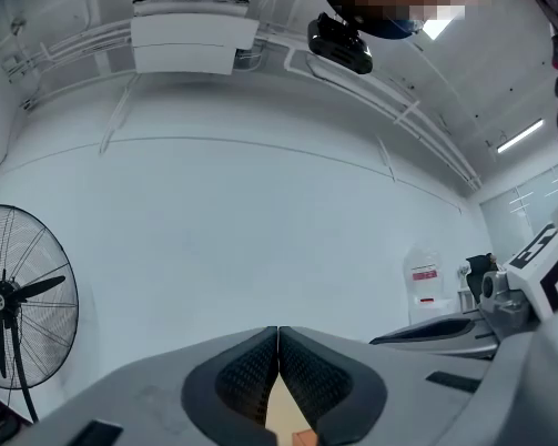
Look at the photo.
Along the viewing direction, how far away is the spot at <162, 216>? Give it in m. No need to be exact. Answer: 0.75 m
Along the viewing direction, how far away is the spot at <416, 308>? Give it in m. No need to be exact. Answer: 0.97 m
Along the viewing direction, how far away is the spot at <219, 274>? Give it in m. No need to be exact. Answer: 0.73 m
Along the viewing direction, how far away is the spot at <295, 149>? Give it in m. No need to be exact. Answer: 1.25 m
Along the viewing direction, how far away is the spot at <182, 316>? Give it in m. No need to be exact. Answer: 0.60 m
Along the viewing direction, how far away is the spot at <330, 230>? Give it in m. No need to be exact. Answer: 1.04 m
